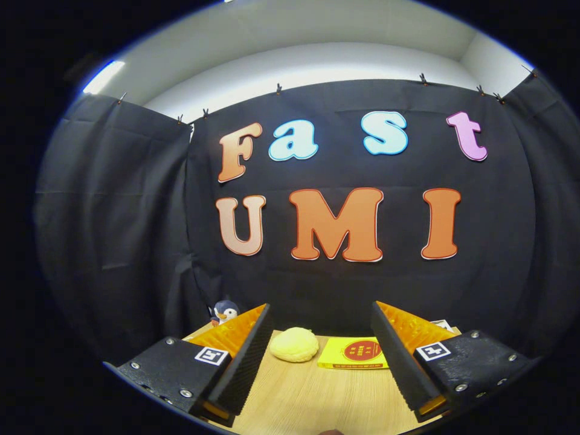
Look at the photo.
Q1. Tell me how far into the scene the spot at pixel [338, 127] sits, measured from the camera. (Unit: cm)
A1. roughly 72.7cm

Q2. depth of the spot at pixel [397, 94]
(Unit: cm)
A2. roughly 60.6cm

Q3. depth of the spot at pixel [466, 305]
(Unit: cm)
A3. roughly 47.7cm

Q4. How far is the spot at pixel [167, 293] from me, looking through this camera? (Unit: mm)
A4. roughly 882mm

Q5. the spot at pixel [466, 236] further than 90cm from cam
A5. no

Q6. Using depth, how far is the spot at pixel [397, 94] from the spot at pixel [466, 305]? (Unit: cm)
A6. roughly 107.5cm

